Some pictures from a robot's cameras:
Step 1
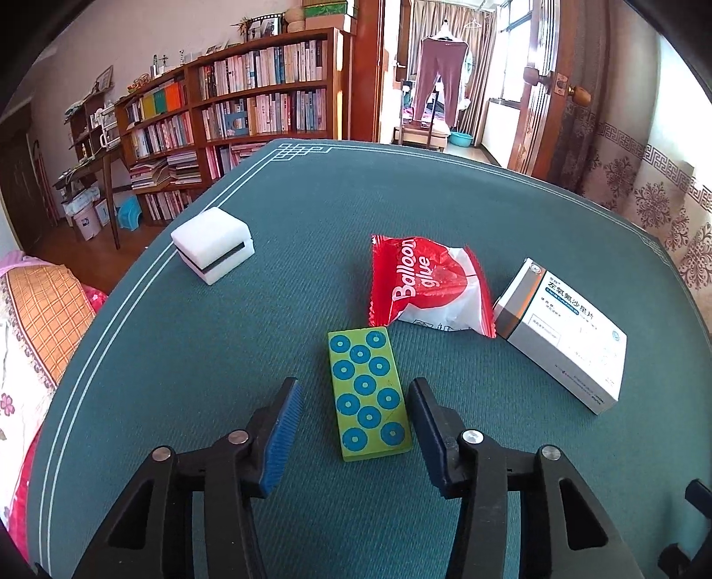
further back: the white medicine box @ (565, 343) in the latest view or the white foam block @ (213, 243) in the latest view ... the white foam block
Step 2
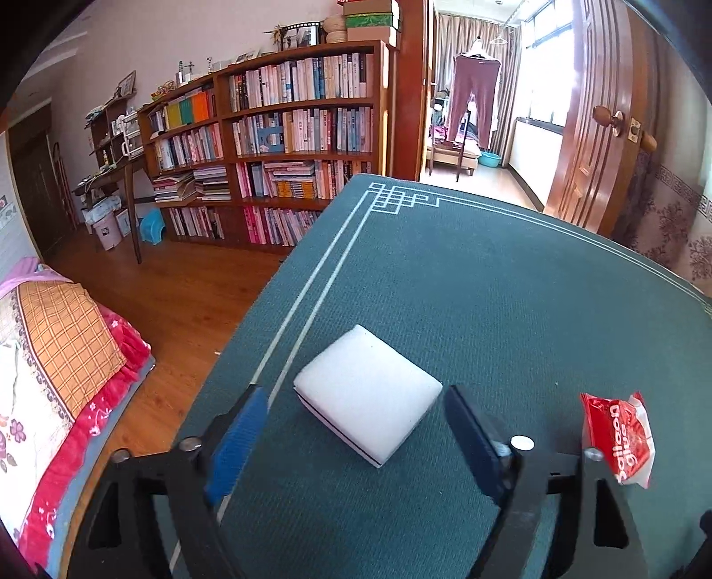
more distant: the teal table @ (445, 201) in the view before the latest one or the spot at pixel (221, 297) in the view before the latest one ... the teal table @ (445, 201) in the view before the latest one
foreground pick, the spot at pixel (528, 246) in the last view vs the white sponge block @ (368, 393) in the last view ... the white sponge block @ (368, 393) in the last view
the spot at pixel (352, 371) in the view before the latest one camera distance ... 0.12m
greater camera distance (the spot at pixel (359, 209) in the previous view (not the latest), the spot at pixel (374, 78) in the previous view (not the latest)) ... the spot at pixel (374, 78) in the previous view (not the latest)
